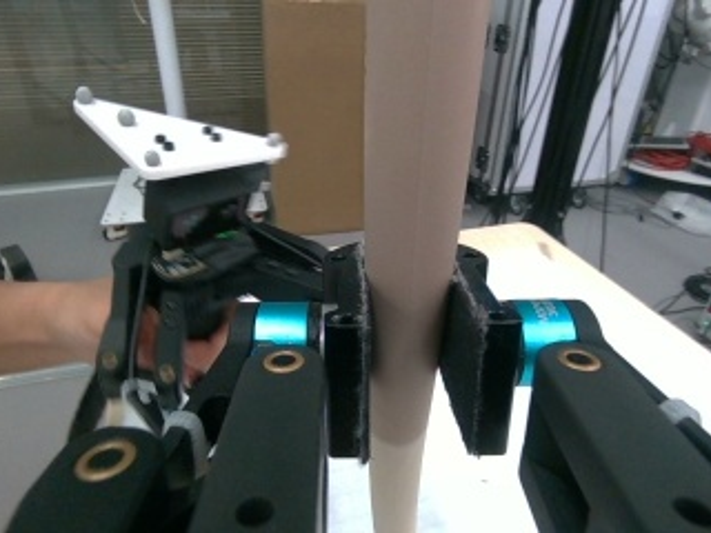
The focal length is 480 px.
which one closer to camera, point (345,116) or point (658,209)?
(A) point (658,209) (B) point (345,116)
B
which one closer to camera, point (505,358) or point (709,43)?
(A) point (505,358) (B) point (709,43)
A
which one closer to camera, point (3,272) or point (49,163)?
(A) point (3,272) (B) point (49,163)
A
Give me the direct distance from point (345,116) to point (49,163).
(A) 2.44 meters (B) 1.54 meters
B
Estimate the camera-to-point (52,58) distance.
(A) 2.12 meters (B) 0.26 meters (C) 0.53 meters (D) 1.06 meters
A
